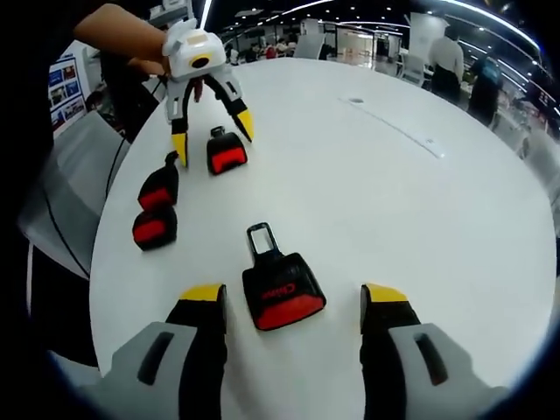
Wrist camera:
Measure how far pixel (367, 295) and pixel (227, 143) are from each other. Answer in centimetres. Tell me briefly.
Straight-line distance, pixel (367, 295) to pixel (227, 143): 22.7 cm.
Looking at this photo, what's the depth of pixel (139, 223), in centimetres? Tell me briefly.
The z-distance from the camera to pixel (139, 223) is 15.2 cm.
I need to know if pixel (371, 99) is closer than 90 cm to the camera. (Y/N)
Y.
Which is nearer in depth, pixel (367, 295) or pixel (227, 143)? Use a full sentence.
Of the two, pixel (367, 295) and pixel (227, 143), the one nearest the camera is pixel (367, 295).
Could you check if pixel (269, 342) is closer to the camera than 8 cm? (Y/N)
N.
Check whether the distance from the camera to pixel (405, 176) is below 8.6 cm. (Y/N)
N.
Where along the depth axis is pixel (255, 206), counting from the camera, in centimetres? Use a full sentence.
The distance from the camera to pixel (255, 206) comes out to 19.8 cm.
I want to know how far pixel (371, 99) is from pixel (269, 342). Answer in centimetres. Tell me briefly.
The Euclidean distance from pixel (371, 99) to pixel (269, 342) measures 57.2 cm.
